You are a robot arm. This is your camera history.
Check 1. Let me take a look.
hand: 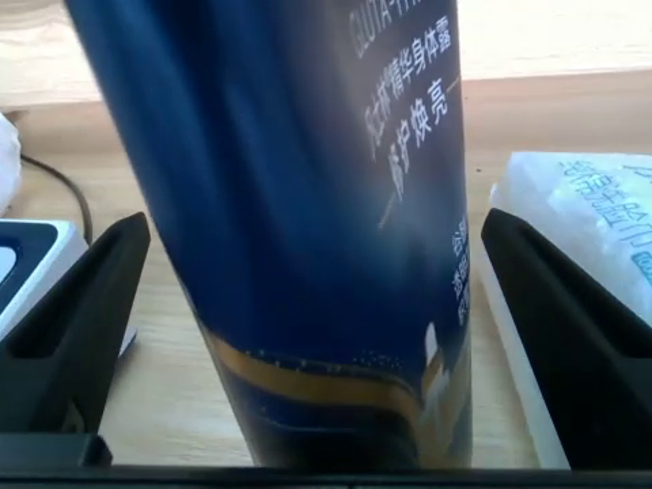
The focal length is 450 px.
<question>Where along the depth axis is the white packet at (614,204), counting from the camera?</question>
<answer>Roughly 13.7 cm.</answer>
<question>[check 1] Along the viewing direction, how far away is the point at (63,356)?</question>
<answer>Roughly 7.2 cm.</answer>
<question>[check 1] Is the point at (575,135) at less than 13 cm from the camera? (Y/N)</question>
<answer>N.</answer>
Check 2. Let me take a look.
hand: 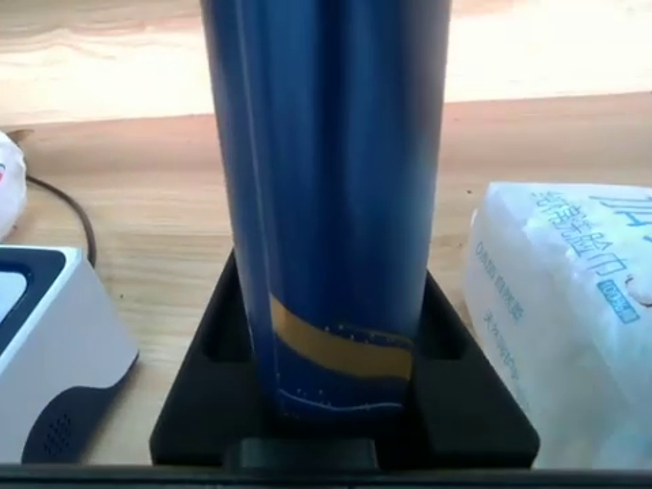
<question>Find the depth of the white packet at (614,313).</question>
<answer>Roughly 12.3 cm.</answer>
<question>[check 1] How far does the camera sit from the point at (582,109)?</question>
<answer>Roughly 34.4 cm.</answer>
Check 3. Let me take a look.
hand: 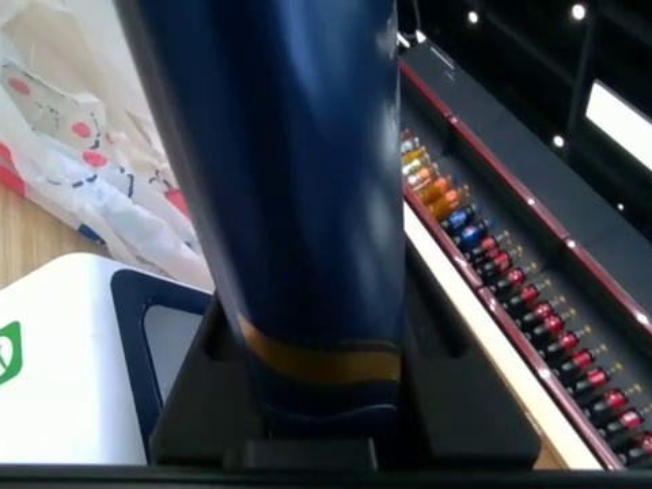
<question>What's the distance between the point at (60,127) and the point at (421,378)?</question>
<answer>Roughly 28.5 cm.</answer>
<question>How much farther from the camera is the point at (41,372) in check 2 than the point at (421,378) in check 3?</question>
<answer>7.0 cm.</answer>
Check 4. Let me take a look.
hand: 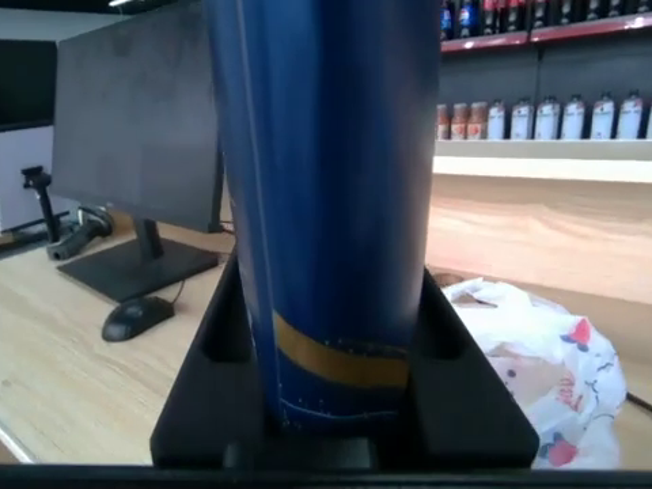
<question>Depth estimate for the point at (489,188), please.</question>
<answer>Roughly 55.9 cm.</answer>
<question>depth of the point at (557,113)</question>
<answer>Roughly 174.0 cm.</answer>
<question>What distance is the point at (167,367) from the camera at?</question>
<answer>Roughly 43.3 cm.</answer>
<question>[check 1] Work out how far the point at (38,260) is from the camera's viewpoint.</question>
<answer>Roughly 14.4 cm.</answer>
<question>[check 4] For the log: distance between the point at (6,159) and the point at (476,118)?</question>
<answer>Roughly 162.9 cm.</answer>
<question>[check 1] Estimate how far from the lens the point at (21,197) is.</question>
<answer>Roughly 32.5 cm.</answer>
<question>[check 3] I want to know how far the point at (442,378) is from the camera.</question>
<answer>Roughly 7.4 cm.</answer>
